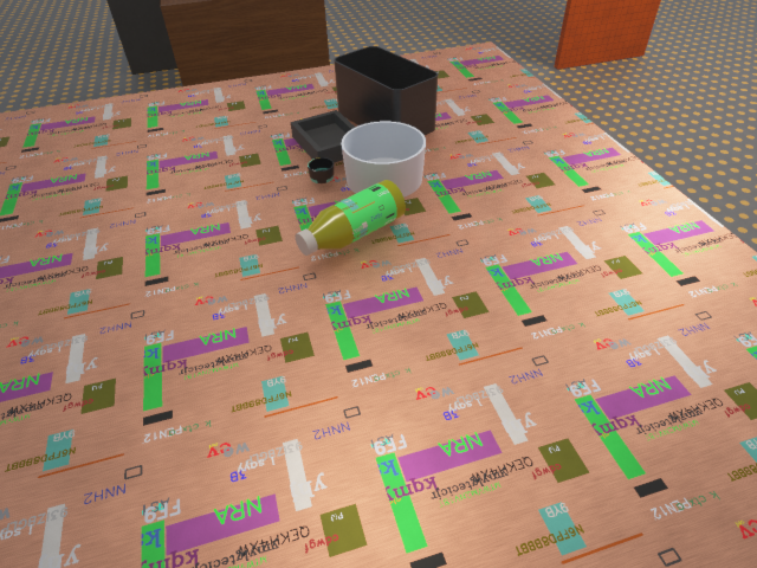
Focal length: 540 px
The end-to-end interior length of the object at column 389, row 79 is 16.8 cm.
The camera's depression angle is 44 degrees.
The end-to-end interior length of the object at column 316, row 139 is 9.3 cm.
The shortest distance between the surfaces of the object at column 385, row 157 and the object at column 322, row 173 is 1.7 cm.
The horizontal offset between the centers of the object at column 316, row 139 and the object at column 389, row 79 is 12.4 cm.
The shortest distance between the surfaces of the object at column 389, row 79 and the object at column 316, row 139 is 2.5 cm.
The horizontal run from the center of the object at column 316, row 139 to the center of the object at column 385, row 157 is 13.8 cm.
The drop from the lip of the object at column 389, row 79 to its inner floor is 9.1 cm.
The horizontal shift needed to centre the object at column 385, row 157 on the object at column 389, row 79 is 18.6 cm.
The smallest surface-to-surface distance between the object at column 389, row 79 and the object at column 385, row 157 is 3.9 cm.
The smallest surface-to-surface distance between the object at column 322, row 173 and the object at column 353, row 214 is 9.6 cm.
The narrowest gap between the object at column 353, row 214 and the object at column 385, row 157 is 1.2 cm.
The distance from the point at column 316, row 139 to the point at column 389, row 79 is 18.8 cm.
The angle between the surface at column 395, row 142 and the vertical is 3 degrees.
